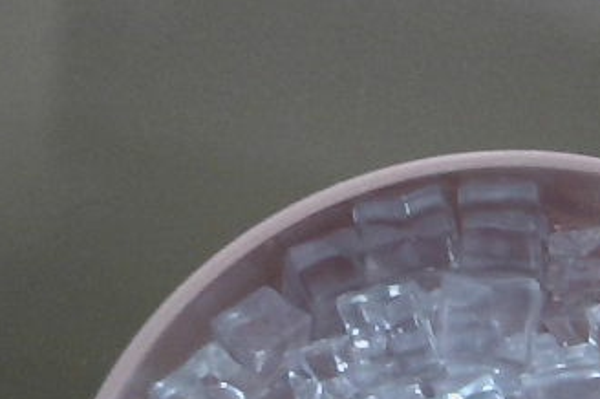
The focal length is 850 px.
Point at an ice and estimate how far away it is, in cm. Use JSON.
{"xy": [262, 326], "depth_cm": 23.8}
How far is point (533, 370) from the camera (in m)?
0.22
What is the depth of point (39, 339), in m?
0.28
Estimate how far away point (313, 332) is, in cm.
23.3
